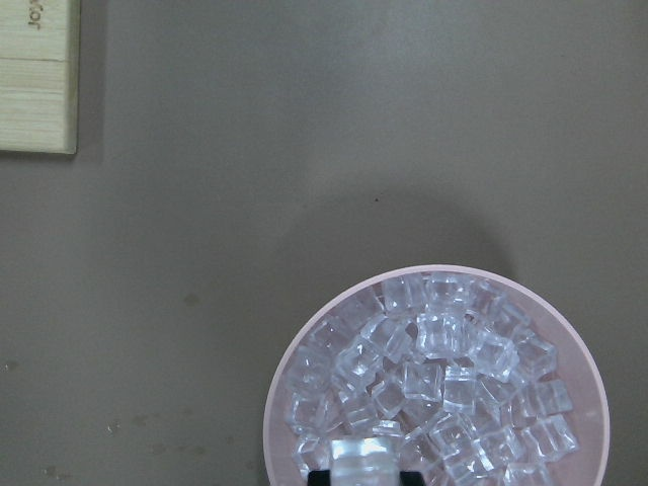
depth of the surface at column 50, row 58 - 33.5 centimetres.
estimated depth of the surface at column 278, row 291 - 36.1 centimetres.
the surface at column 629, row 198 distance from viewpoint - 35.2 centimetres.
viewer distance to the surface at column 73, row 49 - 34.0 centimetres.
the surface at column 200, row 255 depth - 36.0 centimetres.
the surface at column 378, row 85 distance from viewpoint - 34.8 centimetres.
